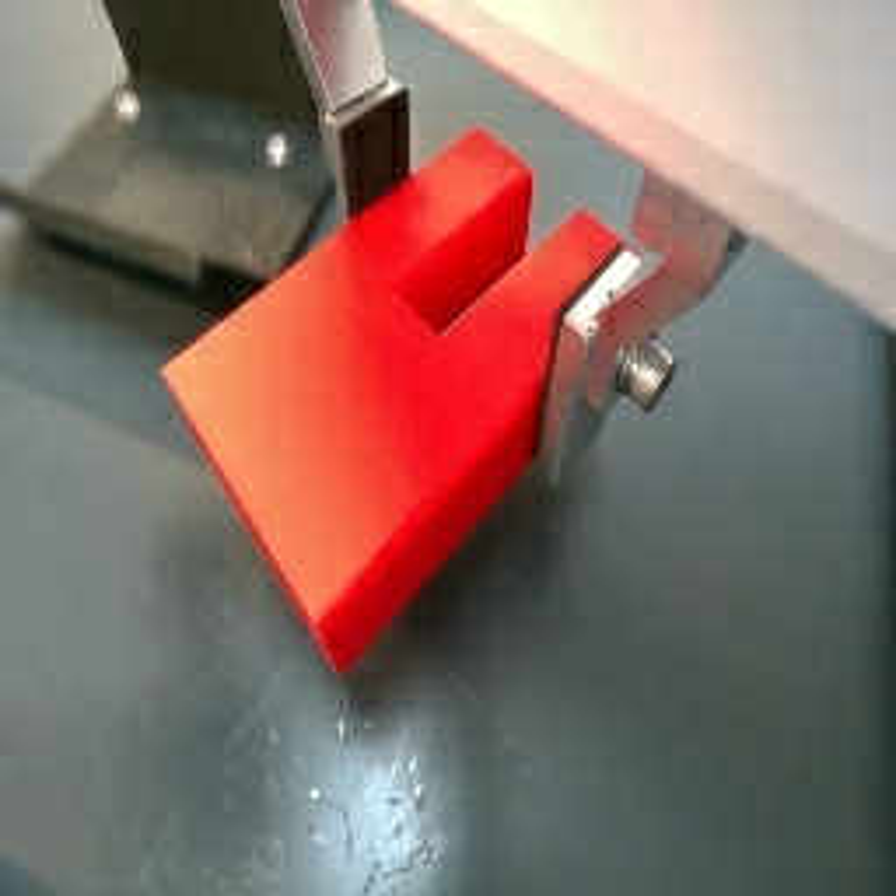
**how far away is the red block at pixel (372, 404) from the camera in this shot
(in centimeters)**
12.8 centimeters

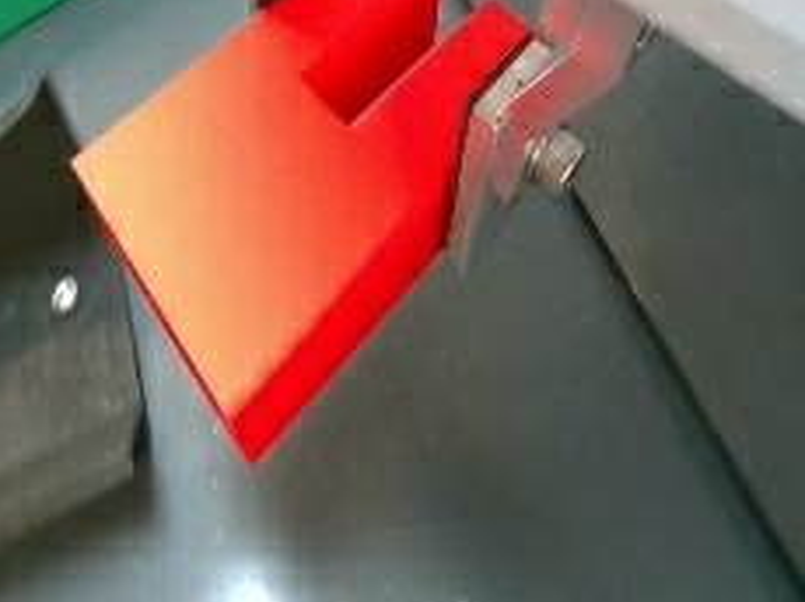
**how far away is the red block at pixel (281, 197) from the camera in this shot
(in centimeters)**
12.4 centimeters

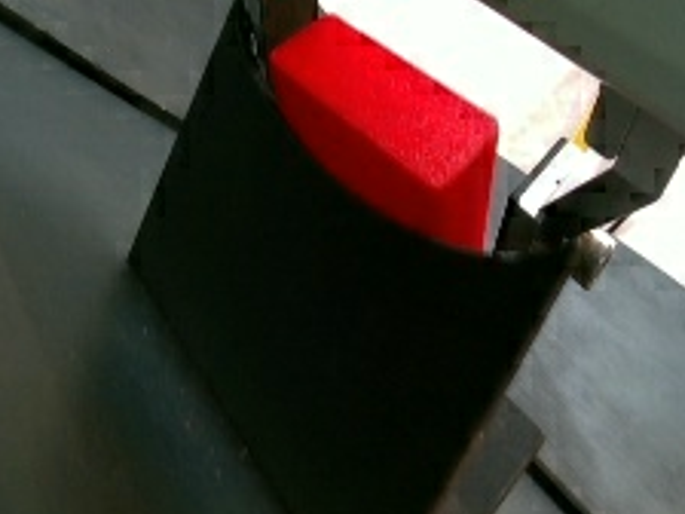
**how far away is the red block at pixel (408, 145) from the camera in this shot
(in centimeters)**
11.1 centimeters

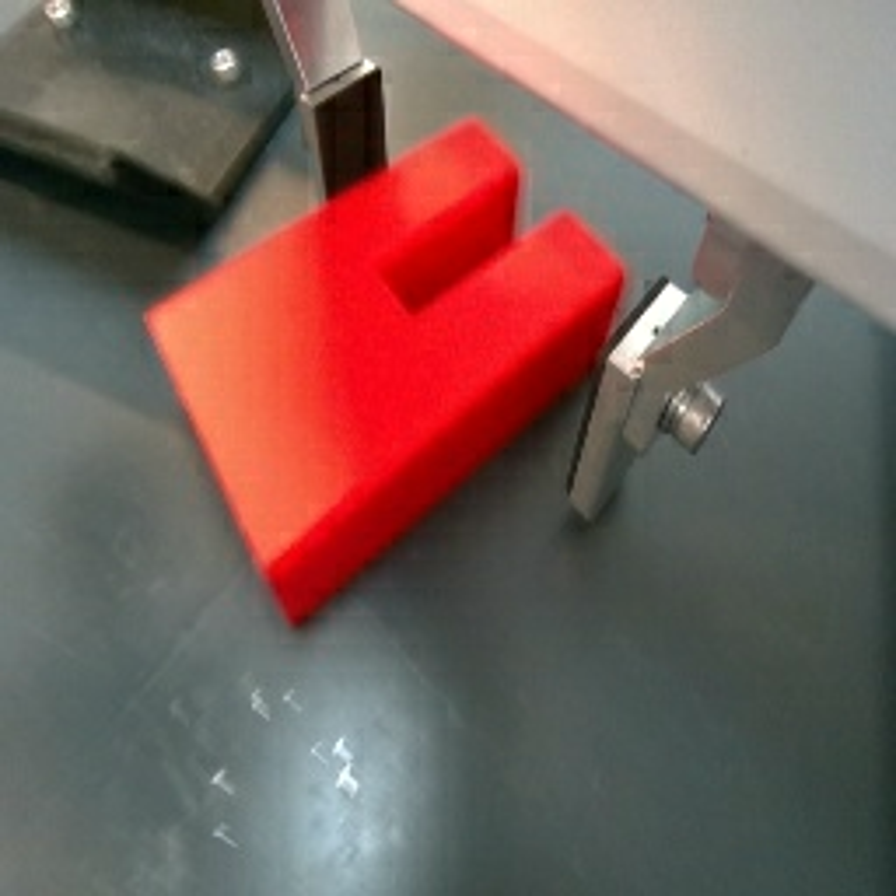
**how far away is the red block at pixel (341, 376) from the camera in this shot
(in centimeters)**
13.6 centimeters

